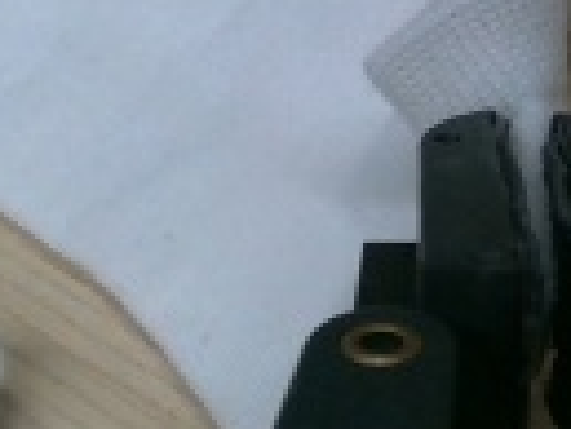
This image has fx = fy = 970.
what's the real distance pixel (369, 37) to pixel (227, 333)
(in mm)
45 mm
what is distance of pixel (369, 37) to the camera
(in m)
0.133 m
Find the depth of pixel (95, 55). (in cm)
15.7 cm
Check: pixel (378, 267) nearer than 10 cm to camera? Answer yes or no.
yes
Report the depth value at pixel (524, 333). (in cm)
7.6 cm
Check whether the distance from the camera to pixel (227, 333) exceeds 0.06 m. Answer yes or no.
yes
